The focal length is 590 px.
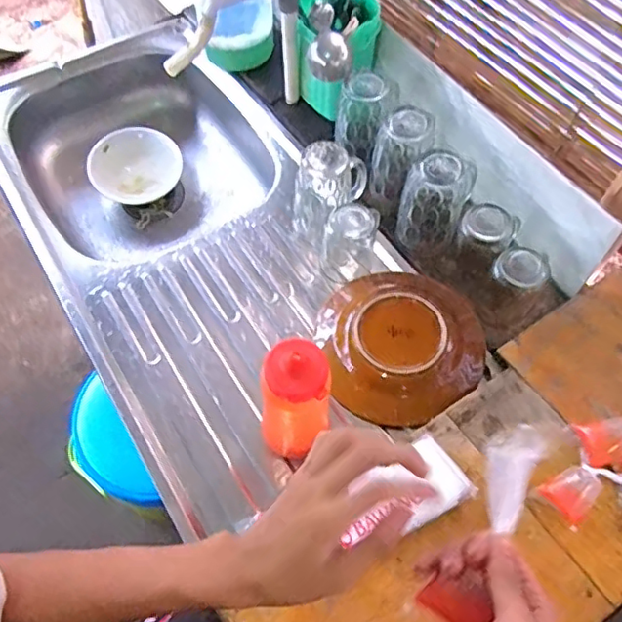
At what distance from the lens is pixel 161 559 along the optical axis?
1.368 ft

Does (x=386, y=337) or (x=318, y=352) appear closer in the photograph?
(x=318, y=352)

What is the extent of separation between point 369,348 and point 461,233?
0.611ft

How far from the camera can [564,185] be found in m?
0.71

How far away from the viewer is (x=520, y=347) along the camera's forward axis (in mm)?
733

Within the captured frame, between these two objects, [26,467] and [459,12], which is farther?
[26,467]

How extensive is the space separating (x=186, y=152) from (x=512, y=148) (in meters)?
0.58

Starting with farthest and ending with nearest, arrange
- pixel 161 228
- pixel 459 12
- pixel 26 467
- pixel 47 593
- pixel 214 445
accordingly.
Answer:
pixel 26 467 > pixel 161 228 > pixel 459 12 > pixel 214 445 > pixel 47 593

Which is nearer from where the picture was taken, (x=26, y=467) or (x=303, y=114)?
(x=303, y=114)

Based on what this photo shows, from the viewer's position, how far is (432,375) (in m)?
0.71

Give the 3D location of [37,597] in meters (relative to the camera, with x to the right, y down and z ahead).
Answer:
(-0.185, 0.194, 0.380)

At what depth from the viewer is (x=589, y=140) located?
0.81 metres

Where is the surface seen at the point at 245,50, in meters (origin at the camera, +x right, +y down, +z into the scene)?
(-0.114, -0.447, 1.029)

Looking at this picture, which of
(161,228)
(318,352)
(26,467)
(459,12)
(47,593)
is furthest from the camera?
(26,467)

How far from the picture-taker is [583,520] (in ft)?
2.02

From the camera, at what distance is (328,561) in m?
0.39

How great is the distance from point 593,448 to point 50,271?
2.347ft

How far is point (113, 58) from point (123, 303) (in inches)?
21.47

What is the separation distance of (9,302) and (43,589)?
1.60 meters

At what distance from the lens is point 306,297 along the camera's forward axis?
0.81 metres

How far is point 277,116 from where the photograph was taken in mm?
1009

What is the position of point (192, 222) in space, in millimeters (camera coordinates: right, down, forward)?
(-210, -157, 1037)

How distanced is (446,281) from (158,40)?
2.366 ft
